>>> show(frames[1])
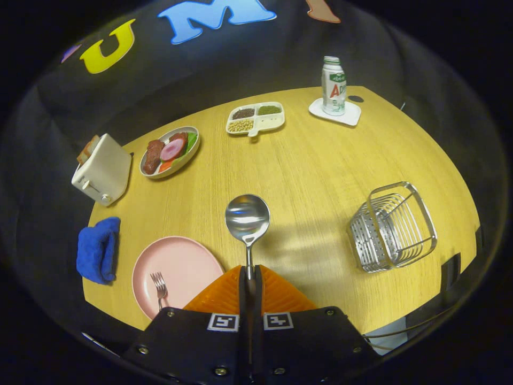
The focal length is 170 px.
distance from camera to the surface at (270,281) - 0.110 m
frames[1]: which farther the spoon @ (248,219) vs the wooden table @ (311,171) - the wooden table
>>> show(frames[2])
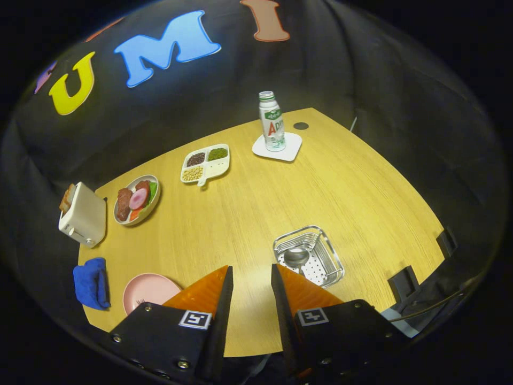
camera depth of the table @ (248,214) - 0.358 m
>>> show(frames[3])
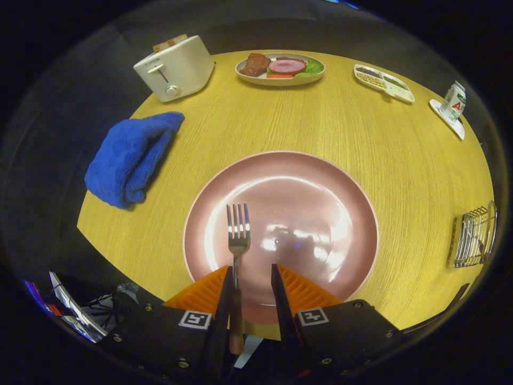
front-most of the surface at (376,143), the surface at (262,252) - the surface at (262,252)
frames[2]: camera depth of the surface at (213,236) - 0.337 m
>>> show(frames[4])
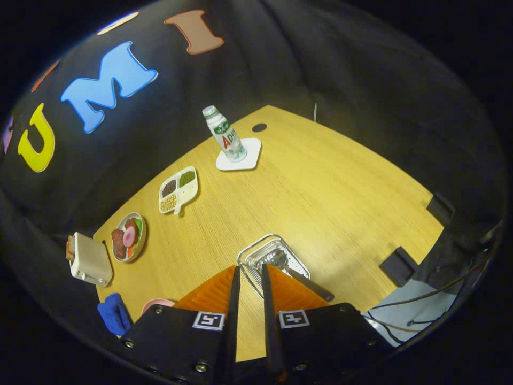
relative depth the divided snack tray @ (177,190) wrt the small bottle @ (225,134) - 0.075 m
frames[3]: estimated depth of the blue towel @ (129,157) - 0.180 m
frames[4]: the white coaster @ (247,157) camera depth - 0.483 m
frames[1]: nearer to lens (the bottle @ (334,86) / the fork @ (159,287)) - the fork
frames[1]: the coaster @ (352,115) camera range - 0.364 m
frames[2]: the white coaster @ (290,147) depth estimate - 0.479 m
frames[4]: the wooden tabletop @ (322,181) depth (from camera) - 0.348 m
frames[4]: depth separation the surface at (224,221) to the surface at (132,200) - 0.228 m
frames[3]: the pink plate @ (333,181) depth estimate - 0.163 m
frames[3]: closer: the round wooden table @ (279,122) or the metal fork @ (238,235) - the metal fork
